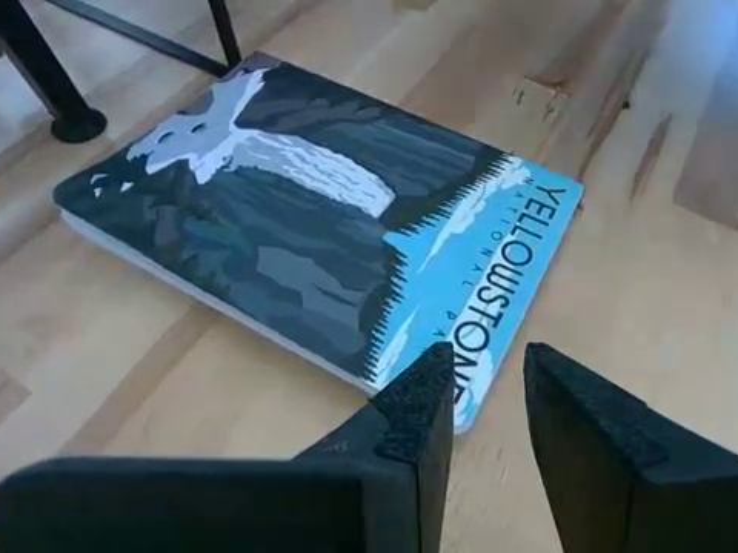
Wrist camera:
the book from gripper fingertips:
14.6 cm
